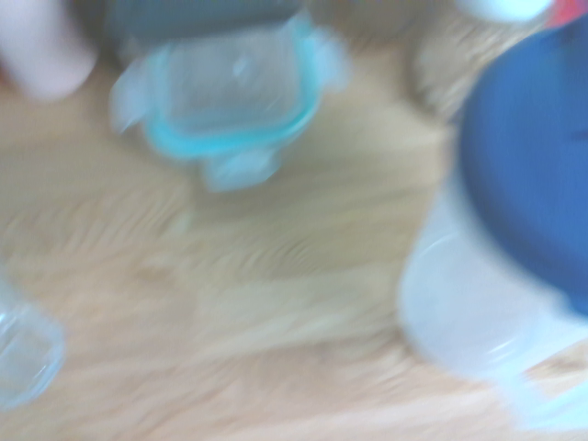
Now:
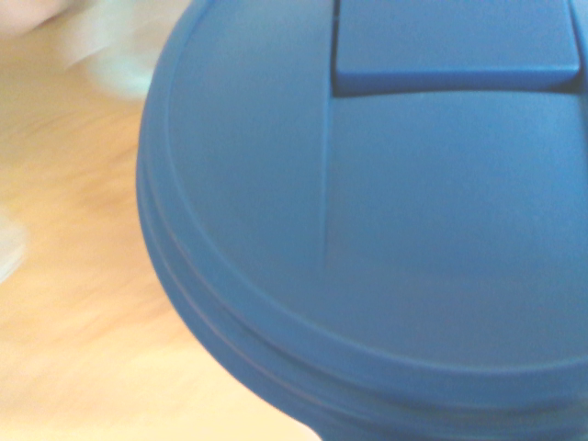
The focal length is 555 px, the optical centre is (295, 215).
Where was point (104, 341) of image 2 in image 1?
[187, 406]
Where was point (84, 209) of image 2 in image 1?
[147, 276]
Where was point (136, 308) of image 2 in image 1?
[214, 369]
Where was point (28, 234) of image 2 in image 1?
[96, 307]
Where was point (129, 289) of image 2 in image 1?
[204, 351]
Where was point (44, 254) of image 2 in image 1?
[115, 325]
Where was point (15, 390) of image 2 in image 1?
out of view
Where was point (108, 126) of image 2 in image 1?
[160, 191]
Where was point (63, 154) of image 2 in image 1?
[120, 224]
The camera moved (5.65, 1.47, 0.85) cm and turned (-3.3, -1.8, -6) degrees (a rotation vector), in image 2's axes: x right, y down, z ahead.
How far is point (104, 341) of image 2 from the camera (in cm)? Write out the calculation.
In image 1: (187, 406)
Lens distortion: small
Corrected for the turn = (187, 406) rotated by (3.3, 1.8, 6) degrees = (189, 359)
Disparity in x = 189 − 104 = 85 px
Pixels from centre = 189 − 295 = -106 px
Depth = (focal length × move right − pixels from centre × move ahead) / disparity = (555 × 5.65 − (-106) × 0.85) / 85 = (3135.75 − (-90.1)) / 85 = 3225.85 / 85 = 38.0 cm
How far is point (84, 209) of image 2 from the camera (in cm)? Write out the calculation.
In image 1: (147, 276)
Lens distortion: small
Corrected for the turn = (147, 276) rotated by (3.3, 1.8, 6) degrees = (162, 229)
Disparity in x = 162 − 84 = 78 px
Pixels from centre = 162 − 295 = -133 px
Depth = (focal length × move right − pixels from centre × move ahead) / disparity = (555 × 5.65 − (-133) × 0.85) / 78 = (3135.75 − (-113.05)) / 78 = 3248.8 / 78 = 41.7 cm
